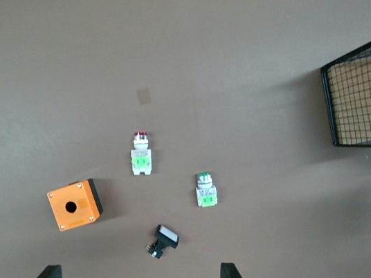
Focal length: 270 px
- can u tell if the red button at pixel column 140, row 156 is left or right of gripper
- Left
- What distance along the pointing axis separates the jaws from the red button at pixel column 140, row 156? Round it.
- 14 inches
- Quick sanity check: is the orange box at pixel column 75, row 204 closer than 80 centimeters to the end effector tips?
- Yes
